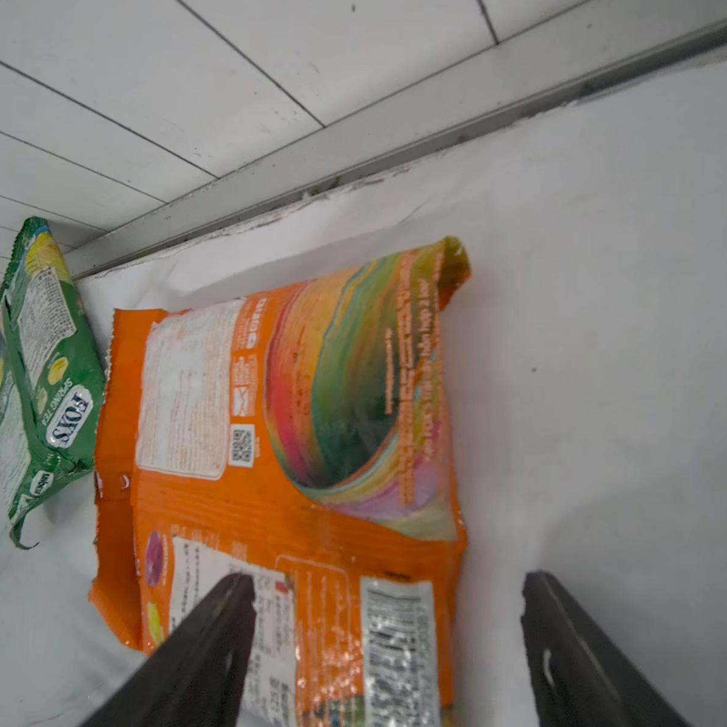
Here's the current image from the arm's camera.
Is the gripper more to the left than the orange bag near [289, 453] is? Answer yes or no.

no

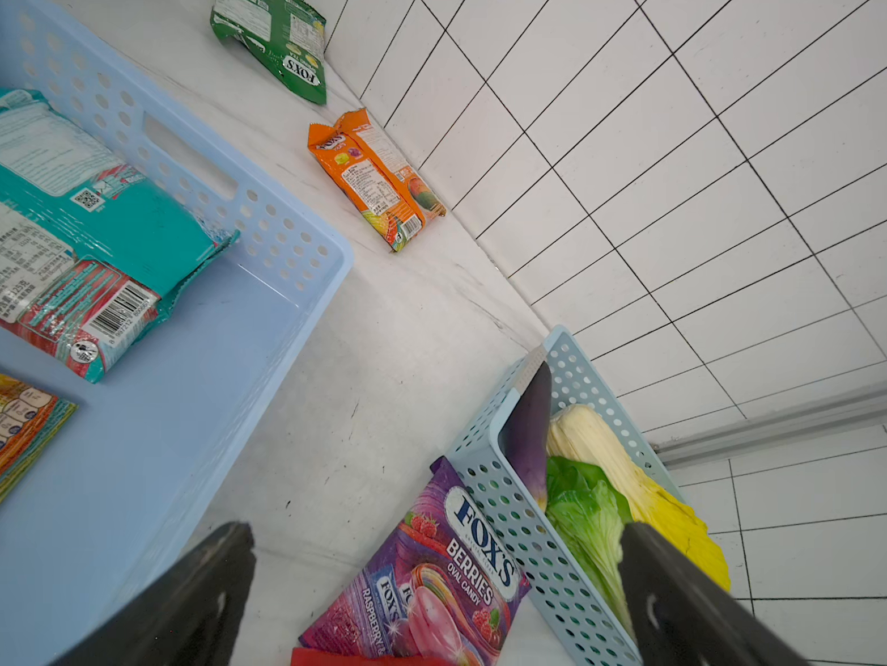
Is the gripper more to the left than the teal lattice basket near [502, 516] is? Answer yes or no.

yes

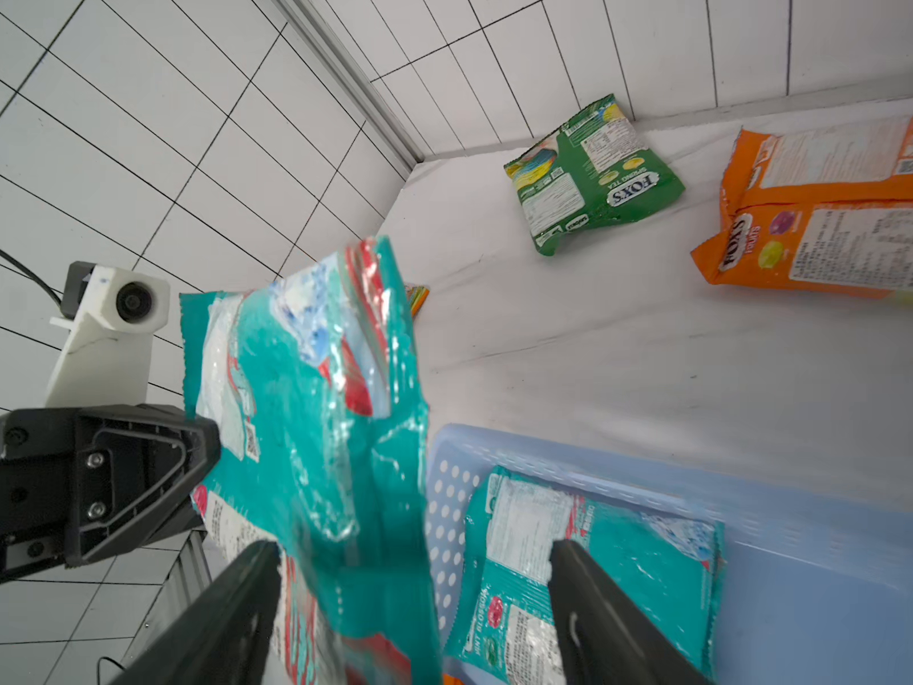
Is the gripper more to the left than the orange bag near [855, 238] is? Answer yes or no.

yes

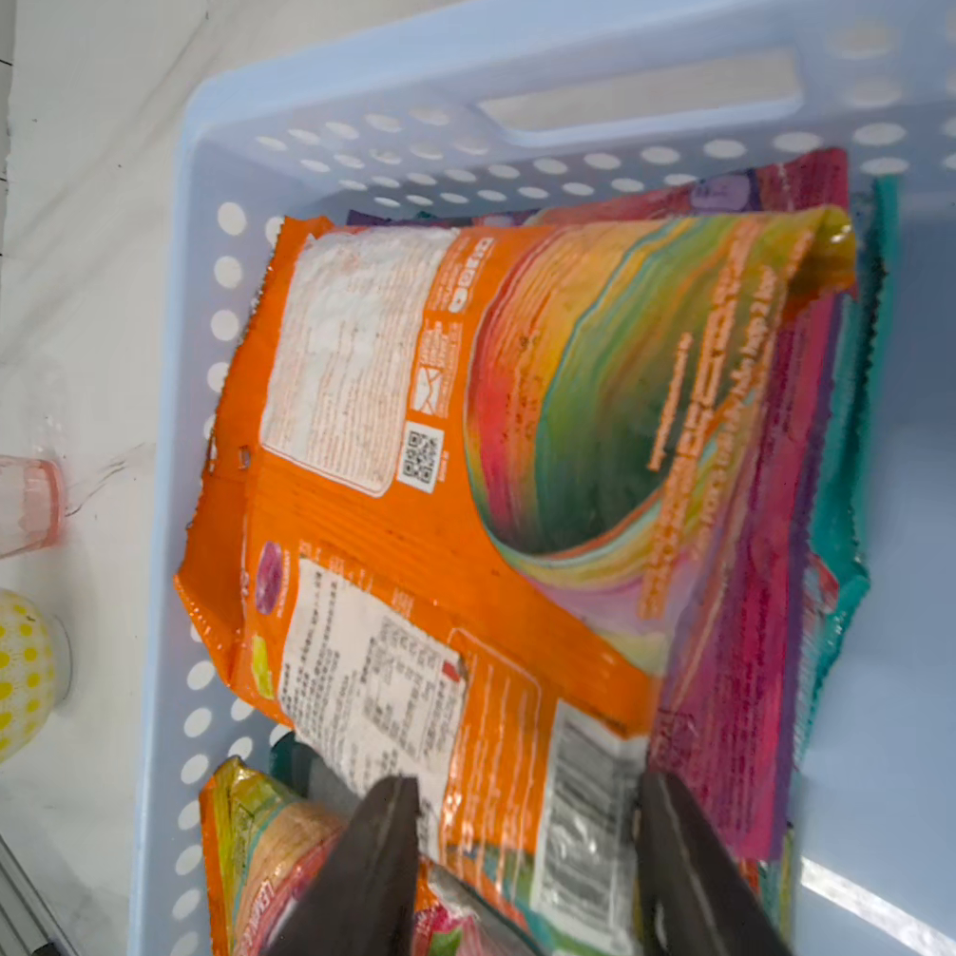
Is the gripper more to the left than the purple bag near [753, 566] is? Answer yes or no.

yes

